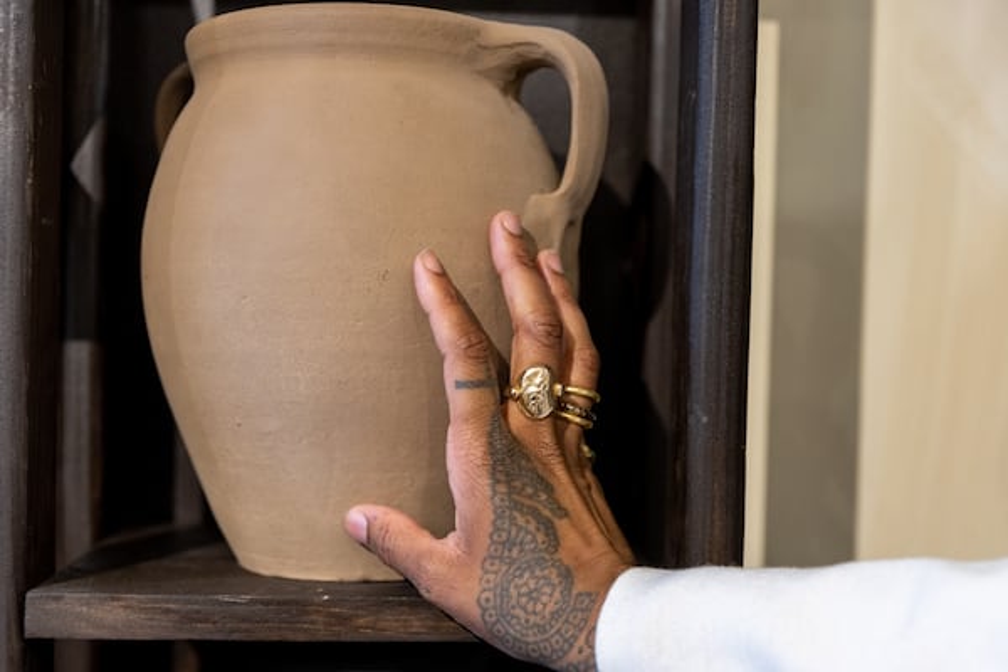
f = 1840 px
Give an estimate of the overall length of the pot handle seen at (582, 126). 11.5 centimetres
